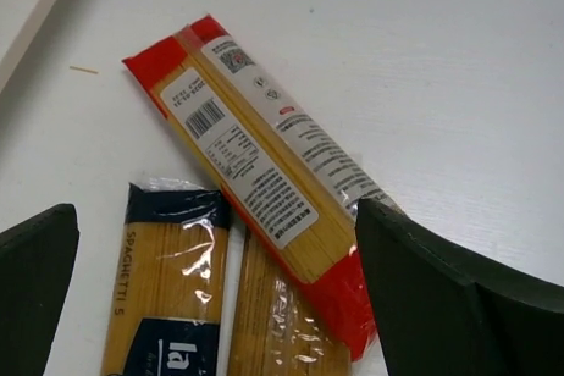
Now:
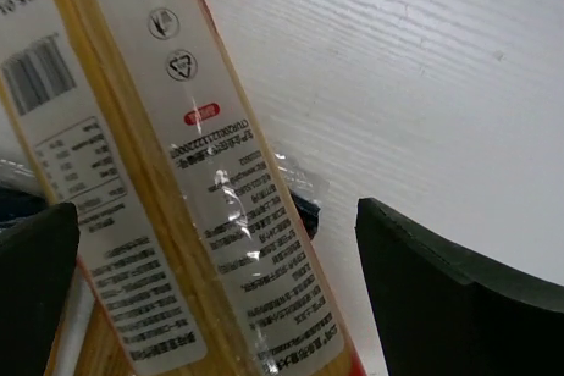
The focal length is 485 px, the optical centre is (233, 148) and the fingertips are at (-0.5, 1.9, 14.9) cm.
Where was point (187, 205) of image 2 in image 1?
[289, 146]
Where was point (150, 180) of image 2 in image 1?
[268, 141]
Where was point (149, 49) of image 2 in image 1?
[256, 92]
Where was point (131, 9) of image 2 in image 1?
[245, 80]
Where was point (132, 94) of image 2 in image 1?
[253, 108]
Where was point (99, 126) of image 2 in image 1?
[239, 128]
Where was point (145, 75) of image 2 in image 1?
[257, 101]
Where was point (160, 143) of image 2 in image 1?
[270, 125]
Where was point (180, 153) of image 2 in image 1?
[280, 126]
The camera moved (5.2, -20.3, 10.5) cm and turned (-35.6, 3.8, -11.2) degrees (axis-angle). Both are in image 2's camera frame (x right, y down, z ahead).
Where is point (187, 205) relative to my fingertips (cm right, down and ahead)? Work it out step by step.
Same point in image 1: (289, 146)
Lens distortion: small
With the camera's turn undone = (289, 146) rotated by (35.6, -3.8, 11.2) degrees = (298, -187)
Parallax in y = -187 - 205 = -392 px
Pixels from centre = -187 - 148 = -335 px
Depth = (focal length * move down - pixels from centre * move ahead) / parallax = (485 * (-20.3) - (-335) * 10.5) / (-392) = (-9845.5 - (-3517.5)) / (-392) = -6328 / (-392) = 16.1 cm
Right of the camera = (x - centre x) * depth / focal length = (187 - 233) * 16.1 / 485 = -1.5 cm
Down from the camera = (y - centre y) * depth / focal length = (205 - 148) * 16.1 / 485 = 1.9 cm
From the fingertips = (right, down, depth) - fingertips = (-1.5, 1.9, 16.1) - (-0.5, 1.9, 14.9) = (-1.0, 0.0, 1.2) cm
Would the fingertips close on that exact spot? maybe
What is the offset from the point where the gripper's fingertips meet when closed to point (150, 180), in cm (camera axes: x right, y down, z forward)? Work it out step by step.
Same point in image 1: (268, 141)
Lens distortion: small
With the camera's turn undone = (268, 141) rotated by (35.6, -3.8, 11.2) degrees = (275, -201)
Parallax in y = -201 - 180 = -381 px
Pixels from centre = -201 - 148 = -349 px
Depth = (focal length * move down - pixels from centre * move ahead) / parallax = (485 * (-20.3) - (-349) * 10.5) / (-381) = (-9845.5 - (-3664.5)) / (-381) = -6181 / (-381) = 16.2 cm
Right of the camera = (x - centre x) * depth / focal length = (150 - 233) * 16.2 / 485 = -2.8 cm
Down from the camera = (y - centre y) * depth / focal length = (180 - 148) * 16.2 / 485 = 1.1 cm
From the fingertips = (right, down, depth) - fingertips = (-2.8, 1.1, 16.2) - (-0.5, 1.9, 14.9) = (-2.3, -0.8, 1.3) cm
Would the fingertips close on that exact spot? no
